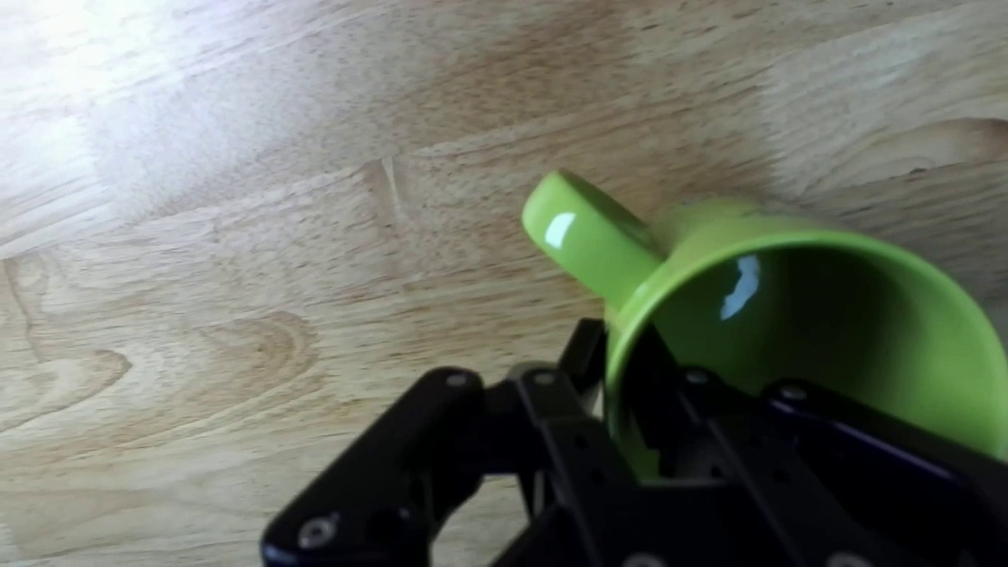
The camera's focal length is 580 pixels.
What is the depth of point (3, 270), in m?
0.270
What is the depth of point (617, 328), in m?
0.145
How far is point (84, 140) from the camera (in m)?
0.249
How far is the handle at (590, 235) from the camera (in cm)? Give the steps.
Actual size ≈ 3.6 cm
Opposite edges: (534, 191), (644, 279)
Size in pixels = √((644 − 534)² + (279 − 191)²) = 141 px
Distance from the camera = focal length × actual size ÷ size in pixels = 580 × 3.6 ÷ 141 = 14.8 cm
